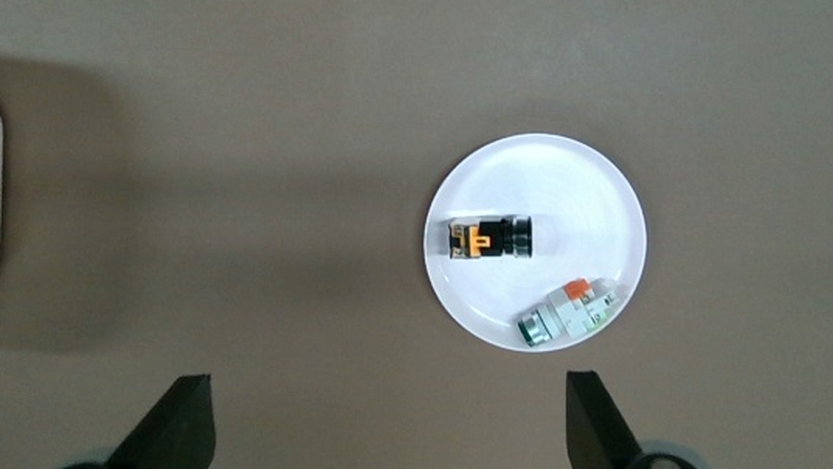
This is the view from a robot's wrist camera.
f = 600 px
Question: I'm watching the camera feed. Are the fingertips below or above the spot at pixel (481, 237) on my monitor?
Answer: The fingertips appear below the spot at pixel (481, 237) in the image.

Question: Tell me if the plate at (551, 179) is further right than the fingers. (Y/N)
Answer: Y.

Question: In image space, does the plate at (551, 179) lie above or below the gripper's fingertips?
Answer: In the 2D image, the plate at (551, 179) is above the gripper's fingertips.

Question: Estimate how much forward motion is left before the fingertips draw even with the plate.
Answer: The plate is 34.5 cm ahead.

